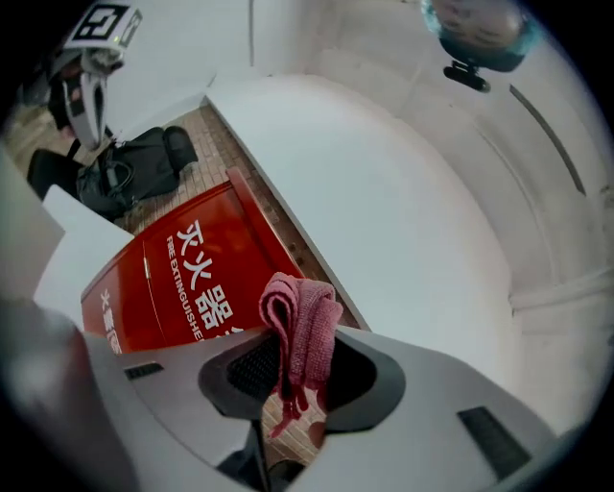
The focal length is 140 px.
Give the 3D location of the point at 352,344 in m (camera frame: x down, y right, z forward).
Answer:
(0.051, 0.028, 0.070)

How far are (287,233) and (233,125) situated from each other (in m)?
0.908

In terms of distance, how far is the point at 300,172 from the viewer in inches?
25.61

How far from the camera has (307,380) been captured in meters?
0.075

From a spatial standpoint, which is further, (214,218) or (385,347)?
(214,218)

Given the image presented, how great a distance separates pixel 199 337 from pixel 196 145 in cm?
146.3

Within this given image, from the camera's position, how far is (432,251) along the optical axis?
0.585 metres

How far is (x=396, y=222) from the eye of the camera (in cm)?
61.2

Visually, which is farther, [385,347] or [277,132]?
[277,132]

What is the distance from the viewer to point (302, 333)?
3.22 inches

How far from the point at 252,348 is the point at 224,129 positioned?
1610 millimetres

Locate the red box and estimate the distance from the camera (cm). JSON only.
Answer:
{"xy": [183, 280], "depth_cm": 17.1}

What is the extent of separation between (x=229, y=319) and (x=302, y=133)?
1044 mm

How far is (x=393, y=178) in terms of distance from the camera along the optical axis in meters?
0.709

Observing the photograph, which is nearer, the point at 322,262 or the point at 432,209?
the point at 322,262

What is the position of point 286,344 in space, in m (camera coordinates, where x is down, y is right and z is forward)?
(0.058, -0.010, 0.083)

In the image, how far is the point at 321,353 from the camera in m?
0.076

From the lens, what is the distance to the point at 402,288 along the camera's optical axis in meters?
0.516
